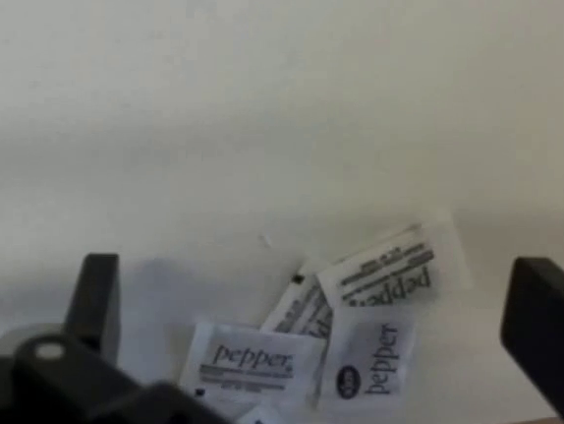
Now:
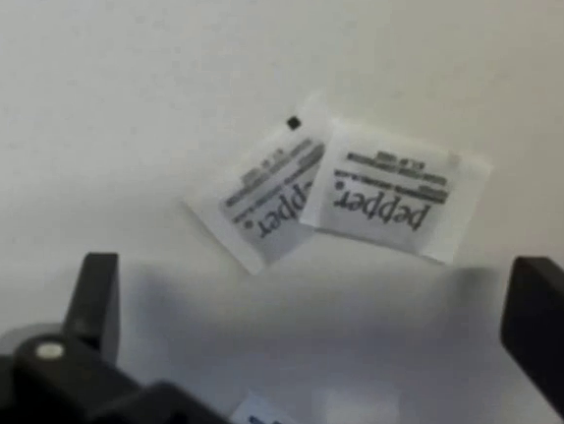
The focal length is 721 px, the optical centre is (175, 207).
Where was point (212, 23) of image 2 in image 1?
[188, 108]
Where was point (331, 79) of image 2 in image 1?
[291, 154]
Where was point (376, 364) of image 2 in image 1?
[325, 391]
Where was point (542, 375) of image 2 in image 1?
on the gripper
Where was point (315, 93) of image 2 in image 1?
[278, 167]
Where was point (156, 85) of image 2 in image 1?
[137, 161]
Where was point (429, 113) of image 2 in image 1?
[374, 181]
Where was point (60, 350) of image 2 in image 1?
on the gripper
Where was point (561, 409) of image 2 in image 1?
on the gripper
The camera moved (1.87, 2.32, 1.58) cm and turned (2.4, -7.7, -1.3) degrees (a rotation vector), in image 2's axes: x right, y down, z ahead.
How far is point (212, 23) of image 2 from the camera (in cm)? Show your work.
In image 1: (188, 108)
Lens distortion: small
Without the rotation = (188, 108) rotated by (-2.4, 7.7, 1.3) degrees = (287, 139)
Parallax in y = 139 - 23 = 116 px
Pixels from centre = 139 - 207 = -68 px
Depth = (focal length * move down - pixels from centre * move ahead) / parallax = (721 * 2.32 - (-68) * 1.58) / 116 = (1672.72 - (-107.44)) / 116 = 1780.16 / 116 = 15.3 cm
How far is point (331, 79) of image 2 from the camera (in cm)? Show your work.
In image 1: (291, 154)
Lens distortion: small
Without the rotation = (291, 154) rotated by (-2.4, 7.7, 1.3) degrees = (394, 187)
Parallax in y = 187 - 79 = 108 px
Pixels from centre = 187 - 207 = -20 px
Depth = (focal length * move down - pixels from centre * move ahead) / parallax = (721 * 2.32 - (-20) * 1.58) / 108 = (1672.72 - (-31.6)) / 108 = 1704.32 / 108 = 15.8 cm
